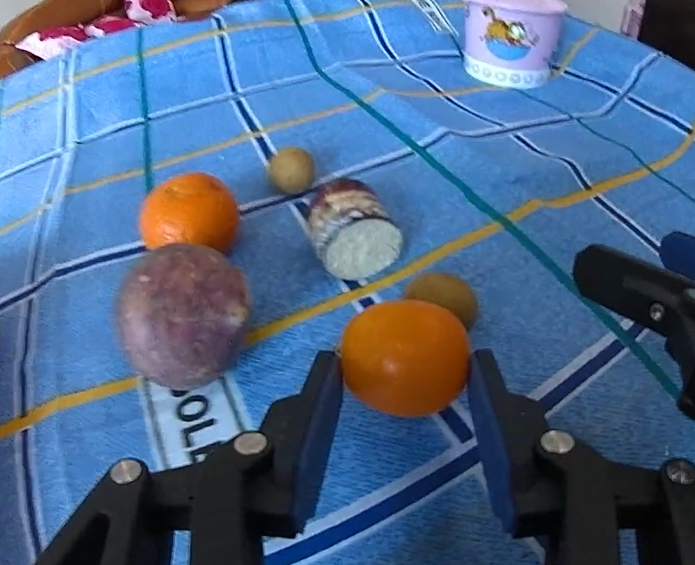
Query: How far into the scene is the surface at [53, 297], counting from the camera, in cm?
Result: Measured from the camera, the surface at [53, 297] is 17.3 centimetres away.
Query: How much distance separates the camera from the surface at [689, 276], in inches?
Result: In this image, the depth of the surface at [689, 276] is roughly 5.5 inches.
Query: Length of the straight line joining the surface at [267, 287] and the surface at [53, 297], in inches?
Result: The real-world distance between the surface at [267, 287] and the surface at [53, 297] is approximately 4.4 inches.
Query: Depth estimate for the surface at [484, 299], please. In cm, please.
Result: The estimated depth of the surface at [484, 299] from the camera is 16.4 centimetres.
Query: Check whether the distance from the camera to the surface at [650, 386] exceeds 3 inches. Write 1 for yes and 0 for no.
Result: 1
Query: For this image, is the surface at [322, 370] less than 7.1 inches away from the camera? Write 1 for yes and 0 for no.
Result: 1
